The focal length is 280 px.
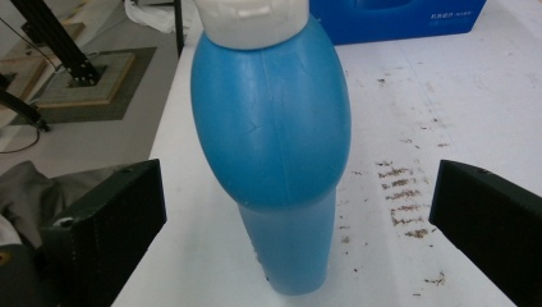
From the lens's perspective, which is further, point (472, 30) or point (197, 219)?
point (472, 30)

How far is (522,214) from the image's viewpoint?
0.066 metres

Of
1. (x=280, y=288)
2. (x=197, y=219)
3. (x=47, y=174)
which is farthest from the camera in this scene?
(x=47, y=174)

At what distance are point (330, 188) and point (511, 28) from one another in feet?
1.377

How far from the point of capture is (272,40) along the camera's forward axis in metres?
0.075

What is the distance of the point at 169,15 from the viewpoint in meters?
1.689

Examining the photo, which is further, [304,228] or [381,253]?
[381,253]

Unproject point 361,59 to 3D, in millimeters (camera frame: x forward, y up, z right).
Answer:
(346, 117, 113)

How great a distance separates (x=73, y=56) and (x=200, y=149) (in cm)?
146.8

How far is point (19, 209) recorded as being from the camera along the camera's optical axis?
0.349 m

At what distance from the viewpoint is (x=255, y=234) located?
0.402ft

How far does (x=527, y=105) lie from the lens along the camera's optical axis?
10.80 inches

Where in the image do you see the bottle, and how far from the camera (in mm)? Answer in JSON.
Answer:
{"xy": [275, 142], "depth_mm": 80}

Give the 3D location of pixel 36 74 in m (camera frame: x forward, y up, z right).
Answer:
(1.584, 0.450, -1.345)

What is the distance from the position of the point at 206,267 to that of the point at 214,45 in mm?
181

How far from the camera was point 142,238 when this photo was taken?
0.078 meters

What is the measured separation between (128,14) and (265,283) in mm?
2144

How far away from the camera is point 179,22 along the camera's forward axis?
39.3cm
